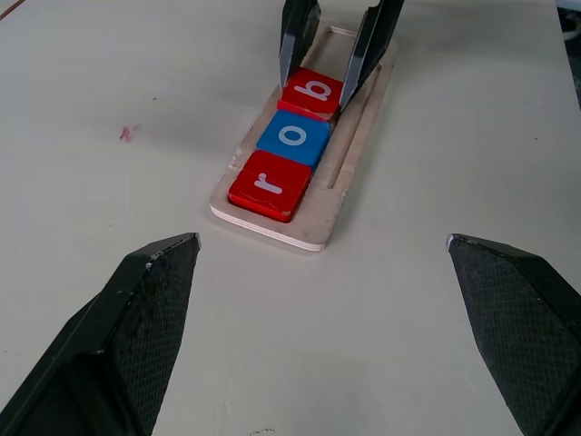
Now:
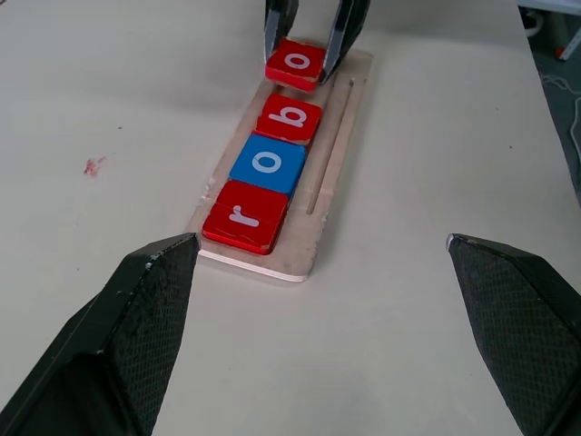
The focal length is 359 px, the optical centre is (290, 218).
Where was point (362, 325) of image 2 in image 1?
[375, 295]
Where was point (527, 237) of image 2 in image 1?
[545, 225]
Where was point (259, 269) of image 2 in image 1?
[279, 236]
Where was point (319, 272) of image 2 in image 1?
[336, 243]
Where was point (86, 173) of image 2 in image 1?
[121, 138]
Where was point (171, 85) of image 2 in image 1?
[204, 61]
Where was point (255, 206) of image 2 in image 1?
[279, 175]
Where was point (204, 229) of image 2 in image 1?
[230, 193]
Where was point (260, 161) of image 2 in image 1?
[286, 134]
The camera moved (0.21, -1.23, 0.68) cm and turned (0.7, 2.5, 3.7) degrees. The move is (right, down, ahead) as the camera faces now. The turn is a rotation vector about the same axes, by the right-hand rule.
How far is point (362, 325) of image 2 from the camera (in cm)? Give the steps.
In image 1: (375, 295)
Lens distortion: small
With the camera's turn undone = (375, 295) rotated by (-0.7, -2.5, -3.7) degrees = (364, 294)
Parallax in y = 294 - 325 = -31 px
Pixels from centre = 294 - 218 = 76 px
Depth = (focal length × move down - pixels from centre × move ahead) / parallax = (359 × (-1.23) - 76 × 0.68) / (-31) = (-441.57 - 51.68) / (-31) = -493.25 / (-31) = 15.9 cm
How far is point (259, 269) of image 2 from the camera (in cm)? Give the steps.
In image 1: (279, 236)
Lens distortion: small
With the camera's turn undone = (279, 236) rotated by (-0.7, -2.5, -3.7) degrees = (265, 242)
Parallax in y = 242 - 269 = -27 px
Pixels from centre = 242 - 218 = 24 px
Depth = (focal length × move down - pixels from centre × move ahead) / parallax = (359 × (-1.23) - 24 × 0.68) / (-27) = (-441.57 - 16.32) / (-27) = -457.89 / (-27) = 17.0 cm
